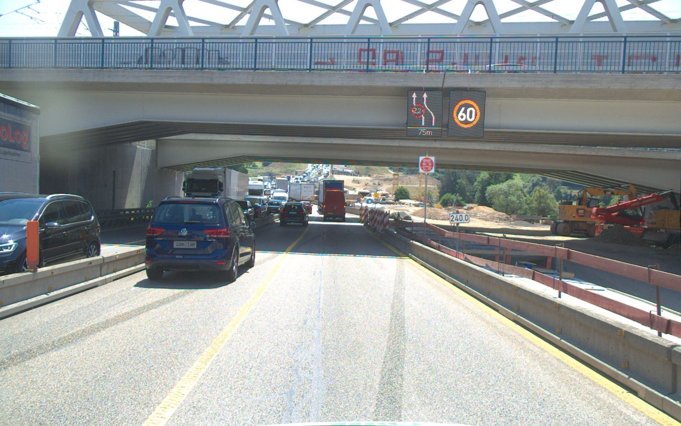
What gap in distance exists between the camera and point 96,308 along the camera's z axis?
8.49 m

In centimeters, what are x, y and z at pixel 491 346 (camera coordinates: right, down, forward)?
(169, 152, 668)

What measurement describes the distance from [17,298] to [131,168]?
44.9 m

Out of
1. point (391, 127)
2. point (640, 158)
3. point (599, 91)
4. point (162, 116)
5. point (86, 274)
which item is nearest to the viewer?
point (86, 274)

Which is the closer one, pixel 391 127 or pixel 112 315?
pixel 112 315

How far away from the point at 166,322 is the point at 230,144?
50.6 meters

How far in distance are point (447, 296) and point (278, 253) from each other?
30.3 ft

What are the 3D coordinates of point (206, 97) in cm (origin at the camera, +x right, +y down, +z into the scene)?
(-614, -468, 2521)

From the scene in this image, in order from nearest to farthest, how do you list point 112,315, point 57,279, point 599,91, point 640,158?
point 112,315 → point 57,279 → point 599,91 → point 640,158

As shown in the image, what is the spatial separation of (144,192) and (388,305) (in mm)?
49137

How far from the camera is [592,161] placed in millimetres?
50044

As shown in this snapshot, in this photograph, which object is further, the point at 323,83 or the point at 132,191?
the point at 132,191

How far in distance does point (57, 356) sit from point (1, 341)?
3.38 ft

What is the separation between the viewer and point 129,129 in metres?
28.0

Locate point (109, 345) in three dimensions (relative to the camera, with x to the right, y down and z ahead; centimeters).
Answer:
(-260, 142, 629)

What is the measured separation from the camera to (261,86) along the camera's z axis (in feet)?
77.3

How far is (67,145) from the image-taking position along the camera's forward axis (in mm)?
32161

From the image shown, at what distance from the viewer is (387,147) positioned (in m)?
53.4

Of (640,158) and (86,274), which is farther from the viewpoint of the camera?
(640,158)

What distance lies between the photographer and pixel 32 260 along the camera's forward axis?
8.33m

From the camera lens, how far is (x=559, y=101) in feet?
73.0

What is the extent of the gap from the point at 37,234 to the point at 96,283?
2.15 meters

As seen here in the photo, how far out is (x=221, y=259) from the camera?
10454 mm
